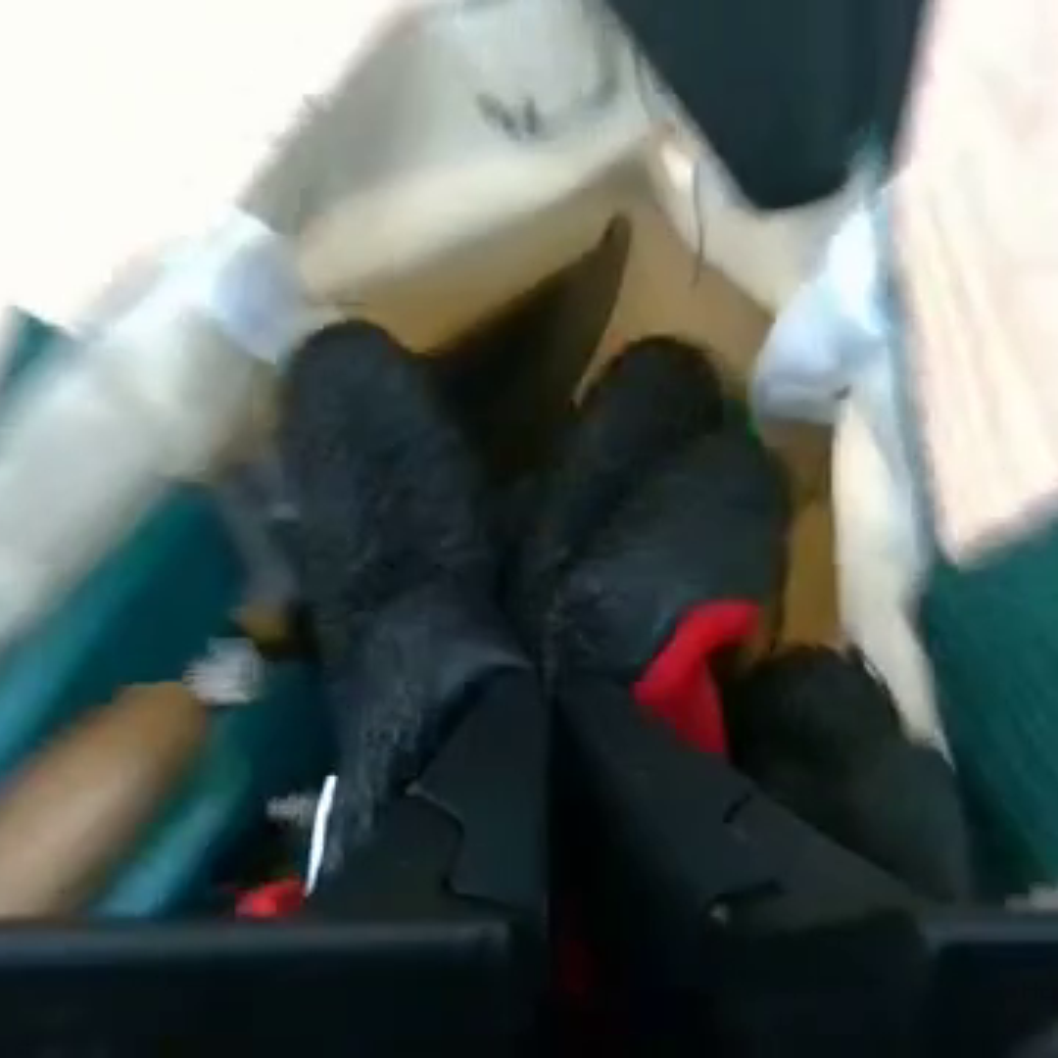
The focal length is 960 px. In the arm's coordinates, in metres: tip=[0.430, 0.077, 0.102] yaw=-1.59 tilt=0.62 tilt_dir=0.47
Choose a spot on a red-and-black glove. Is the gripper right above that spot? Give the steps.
Red-and-black glove: at (471, 530)
Spot straight below the gripper: (651, 710)
Gap right in the picture ≈ -0.006 m
Gap up in the picture ≈ 0.020 m
Picture right, in the arm's axes = (cos(yaw), sin(yaw)) = (cos(-1.59), sin(-1.59)) = (-0.019, -1.000)
Picture up, in the arm's axes = (-sin(yaw), cos(yaw)) = (1.000, -0.019)
Move = gap right × picture right + gap up × picture up = -0.006 × (-0.019, -1.000) + 0.020 × (1.000, -0.019) = (0.020, 0.006) m
New position = tip + move = (0.430, 0.077) + (0.020, 0.006) = (0.450, 0.083) m
Length of the move = √(0.020² + 0.006²) = 0.021 m
Lined up (within 0.02 m)? 0.021 ≥ 0.02, so no
